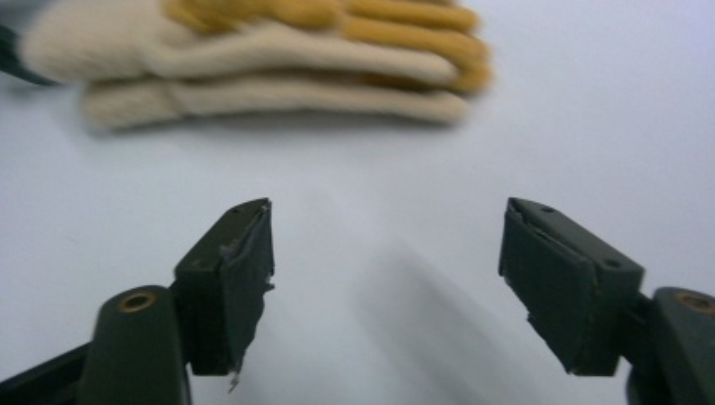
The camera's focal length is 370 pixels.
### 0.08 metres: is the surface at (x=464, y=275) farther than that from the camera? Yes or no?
yes

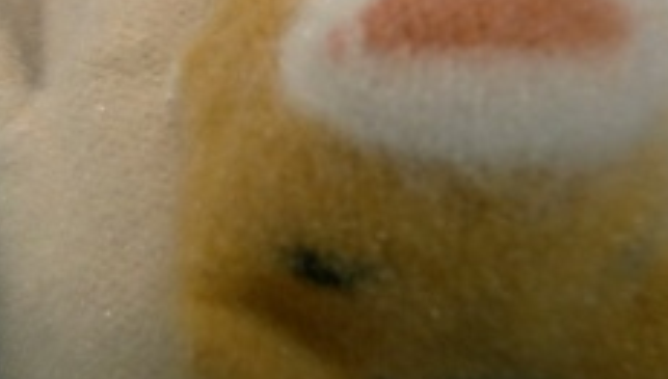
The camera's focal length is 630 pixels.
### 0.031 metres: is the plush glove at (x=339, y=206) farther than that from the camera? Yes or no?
yes

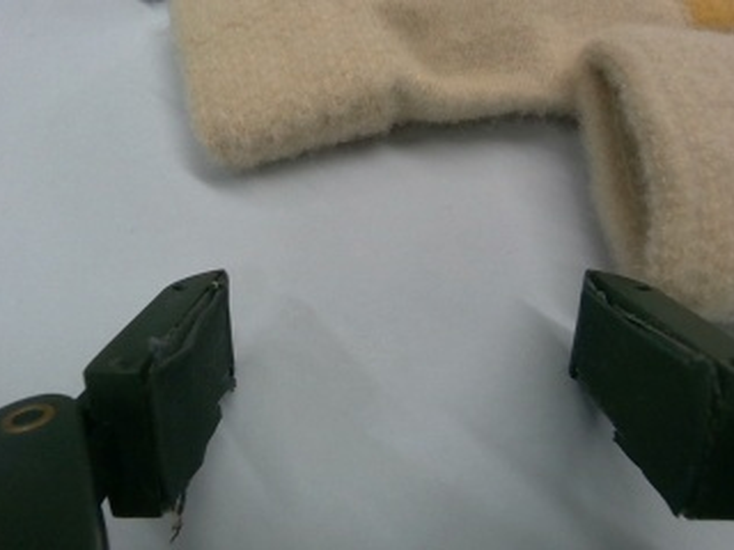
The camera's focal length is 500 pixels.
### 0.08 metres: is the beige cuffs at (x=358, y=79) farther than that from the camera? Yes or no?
yes

